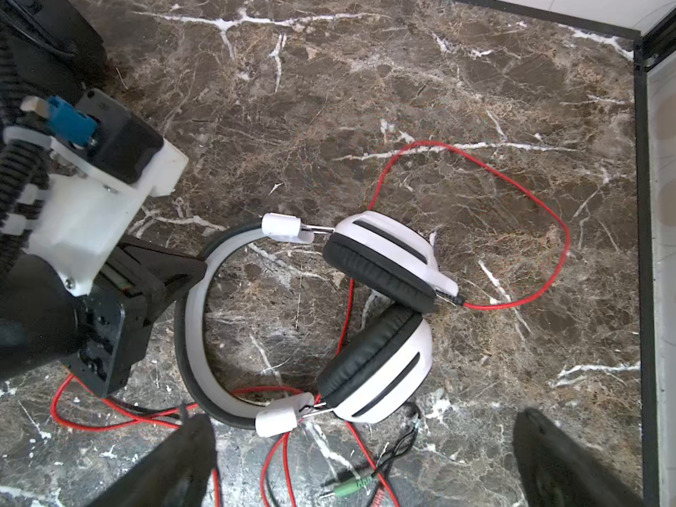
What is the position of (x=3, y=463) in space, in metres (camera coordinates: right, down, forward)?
(-0.282, 0.168, 0.293)

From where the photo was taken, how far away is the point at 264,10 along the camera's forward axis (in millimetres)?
367

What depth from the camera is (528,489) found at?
0.083 metres

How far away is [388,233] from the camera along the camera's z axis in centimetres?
22.8

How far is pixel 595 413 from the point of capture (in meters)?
0.285

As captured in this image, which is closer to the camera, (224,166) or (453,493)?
(453,493)

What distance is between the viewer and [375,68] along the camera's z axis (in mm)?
352

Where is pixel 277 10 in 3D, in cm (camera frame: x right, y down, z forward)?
(-6.8, -26.6, 36.7)

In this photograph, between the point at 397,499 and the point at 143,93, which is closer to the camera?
the point at 397,499

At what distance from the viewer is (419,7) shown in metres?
0.366

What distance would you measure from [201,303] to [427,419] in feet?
0.764

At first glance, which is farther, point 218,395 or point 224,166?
point 224,166

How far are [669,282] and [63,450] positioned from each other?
25.51 inches

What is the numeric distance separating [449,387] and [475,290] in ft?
0.309

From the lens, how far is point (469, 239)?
0.317m

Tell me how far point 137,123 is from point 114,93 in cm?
24.0

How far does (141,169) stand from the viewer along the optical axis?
0.566 ft

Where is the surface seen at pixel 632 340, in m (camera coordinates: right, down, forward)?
(0.306, 0.085, 0.295)

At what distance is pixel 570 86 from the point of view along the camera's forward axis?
34.5 centimetres

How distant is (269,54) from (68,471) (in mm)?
421

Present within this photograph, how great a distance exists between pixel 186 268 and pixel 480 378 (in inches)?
10.99
